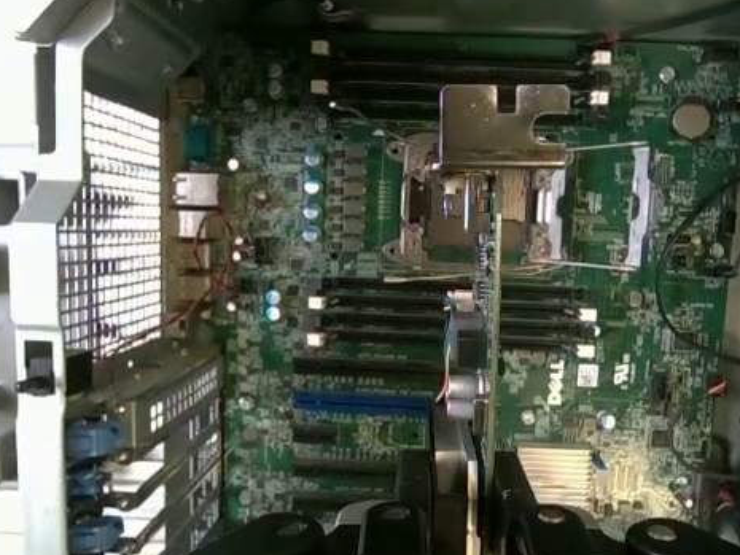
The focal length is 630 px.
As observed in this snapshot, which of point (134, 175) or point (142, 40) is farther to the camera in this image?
point (134, 175)

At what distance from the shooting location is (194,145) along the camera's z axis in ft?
1.155

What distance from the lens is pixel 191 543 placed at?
33.1 centimetres

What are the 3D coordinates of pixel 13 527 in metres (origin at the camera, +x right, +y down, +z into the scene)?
(-0.230, 0.162, 0.410)

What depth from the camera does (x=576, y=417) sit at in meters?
0.348

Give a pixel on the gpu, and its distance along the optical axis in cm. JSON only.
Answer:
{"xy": [486, 333], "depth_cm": 14.9}

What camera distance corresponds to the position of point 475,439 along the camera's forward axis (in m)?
0.147

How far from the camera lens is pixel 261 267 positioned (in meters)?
0.362

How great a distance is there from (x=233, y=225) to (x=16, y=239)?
0.496 ft

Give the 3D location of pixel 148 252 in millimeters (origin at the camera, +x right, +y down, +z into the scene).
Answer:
(-107, -12, 313)

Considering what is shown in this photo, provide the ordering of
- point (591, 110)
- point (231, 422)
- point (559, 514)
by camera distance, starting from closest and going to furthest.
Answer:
point (559, 514)
point (591, 110)
point (231, 422)

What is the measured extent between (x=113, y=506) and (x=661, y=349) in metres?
0.287

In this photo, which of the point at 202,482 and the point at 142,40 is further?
the point at 202,482

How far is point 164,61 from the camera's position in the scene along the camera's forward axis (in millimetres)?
283

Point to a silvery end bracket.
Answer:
(502,129)

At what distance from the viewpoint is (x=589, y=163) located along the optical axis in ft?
1.106

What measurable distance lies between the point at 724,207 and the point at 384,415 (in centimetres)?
22.2

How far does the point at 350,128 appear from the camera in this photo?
35.0cm

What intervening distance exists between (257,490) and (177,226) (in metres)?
0.162
